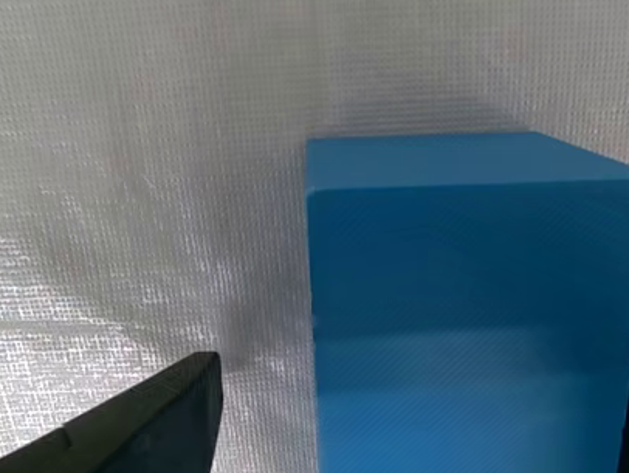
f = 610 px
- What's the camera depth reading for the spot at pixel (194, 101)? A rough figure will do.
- ~10 centimetres
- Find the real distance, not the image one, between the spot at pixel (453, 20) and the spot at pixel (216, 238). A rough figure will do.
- ~5 centimetres
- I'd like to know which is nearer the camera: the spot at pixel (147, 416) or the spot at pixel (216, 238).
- The spot at pixel (147, 416)
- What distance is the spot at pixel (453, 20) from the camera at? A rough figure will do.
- ~10 centimetres
